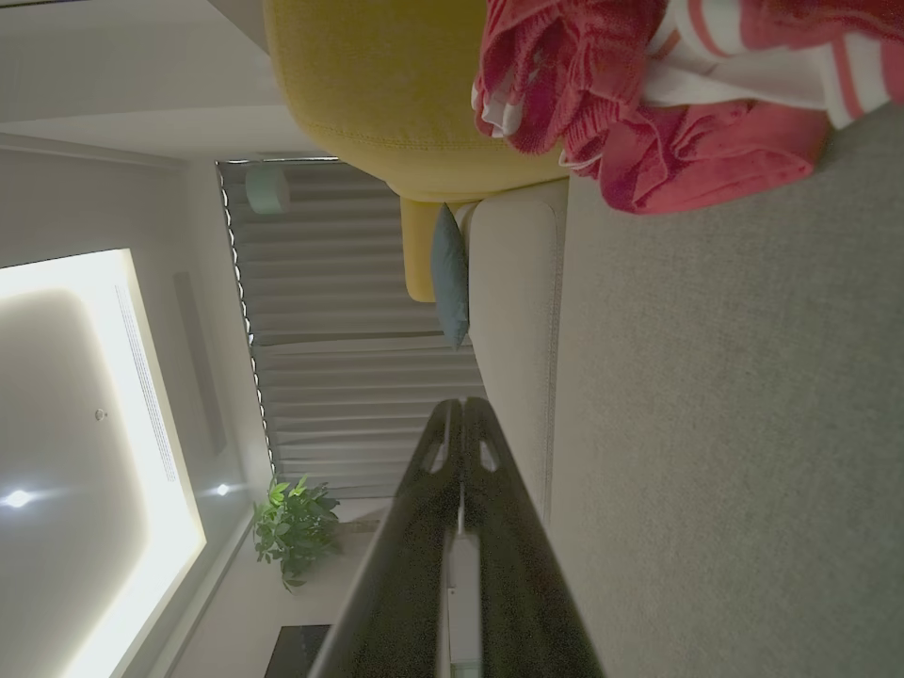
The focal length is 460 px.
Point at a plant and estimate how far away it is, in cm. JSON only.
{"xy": [296, 521], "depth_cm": 357.7}
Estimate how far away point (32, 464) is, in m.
2.148
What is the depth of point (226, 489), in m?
4.104
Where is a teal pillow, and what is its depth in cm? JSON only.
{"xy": [451, 269], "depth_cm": 177.0}
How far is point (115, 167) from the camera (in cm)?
277.8
